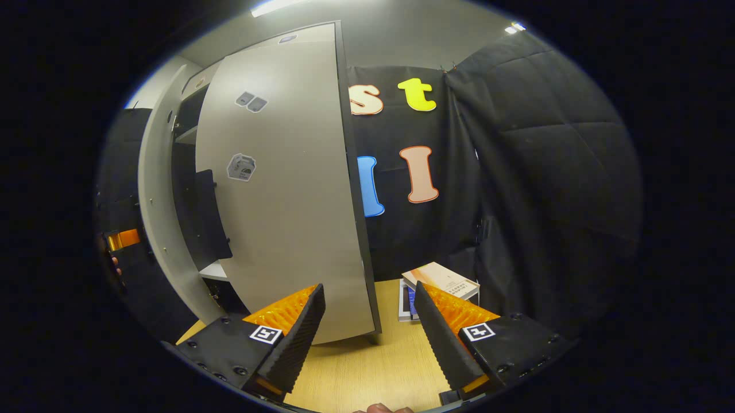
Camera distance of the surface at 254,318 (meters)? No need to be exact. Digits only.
0.08

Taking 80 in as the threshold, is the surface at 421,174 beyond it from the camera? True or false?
false

